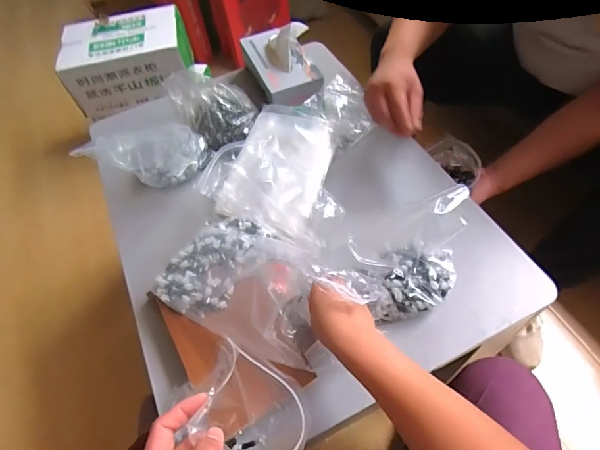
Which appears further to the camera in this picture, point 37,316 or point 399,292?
point 37,316

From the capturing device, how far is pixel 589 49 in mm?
676

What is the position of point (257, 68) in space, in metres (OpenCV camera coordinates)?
(-0.091, -0.334, 0.838)

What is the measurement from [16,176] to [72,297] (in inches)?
25.67

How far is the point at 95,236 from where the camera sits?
1.278 m

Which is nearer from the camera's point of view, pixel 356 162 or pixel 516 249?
pixel 516 249

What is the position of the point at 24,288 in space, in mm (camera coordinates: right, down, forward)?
(-830, 191, 1179)

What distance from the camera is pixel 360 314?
46.8cm

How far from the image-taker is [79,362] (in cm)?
102.2

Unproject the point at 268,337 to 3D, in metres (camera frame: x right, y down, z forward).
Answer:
(-0.040, 0.140, 0.486)

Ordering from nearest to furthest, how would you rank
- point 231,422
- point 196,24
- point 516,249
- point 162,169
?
point 231,422, point 516,249, point 162,169, point 196,24

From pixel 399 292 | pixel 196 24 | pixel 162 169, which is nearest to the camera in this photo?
pixel 399 292

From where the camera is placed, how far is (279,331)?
538 mm

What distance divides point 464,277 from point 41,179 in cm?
150.0

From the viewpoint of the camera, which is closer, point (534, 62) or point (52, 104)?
point (534, 62)

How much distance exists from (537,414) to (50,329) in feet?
3.766

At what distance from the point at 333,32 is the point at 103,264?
1.462m

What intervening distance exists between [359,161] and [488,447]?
52.3 cm

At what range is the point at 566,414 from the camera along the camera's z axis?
1205 millimetres

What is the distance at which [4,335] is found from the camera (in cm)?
108.8

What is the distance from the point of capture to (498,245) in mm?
628

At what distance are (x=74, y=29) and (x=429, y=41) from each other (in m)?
1.146

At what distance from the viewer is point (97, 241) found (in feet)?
4.148
